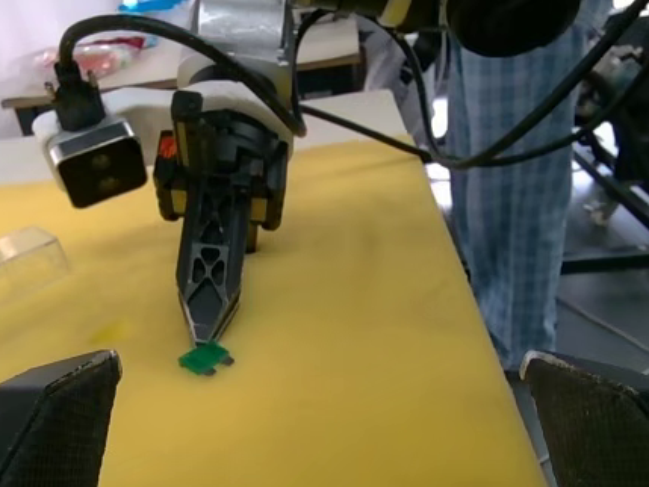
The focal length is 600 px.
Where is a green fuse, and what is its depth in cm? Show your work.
Pixel: (206, 357)
Endpoints: (190, 369), (224, 350)
Size in the image = sqrt((224 - 190)^2 + (369 - 350)^2) = 39 px
True size: about 1.7 cm
Depth = focal length * true size / size in the image = 600 * 1.7 / 39 = 26.2 cm
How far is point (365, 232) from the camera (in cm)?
33.9
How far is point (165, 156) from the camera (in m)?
0.30
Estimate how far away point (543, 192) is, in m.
0.90
